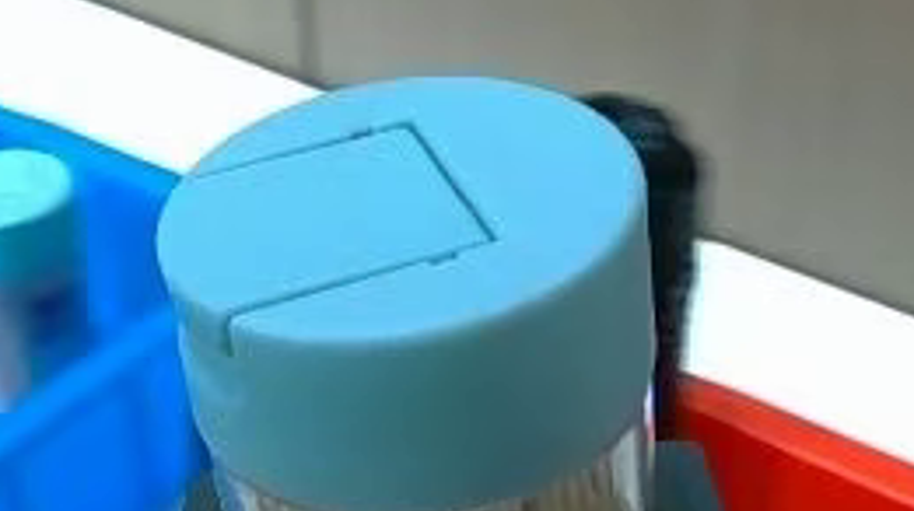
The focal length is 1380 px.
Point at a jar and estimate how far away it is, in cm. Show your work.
Location: (404, 267)
Endpoints: (211, 453), (644, 424)
Size in the image = sqrt((644 - 211)^2 + (453 - 424)^2) = 434 px
True size: about 3.9 cm
Depth = focal length * true size / size in the image = 1380 * 3.9 / 434 = 12.4 cm
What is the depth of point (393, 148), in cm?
13.1
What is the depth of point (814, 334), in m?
0.51
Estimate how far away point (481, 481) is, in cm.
11.4
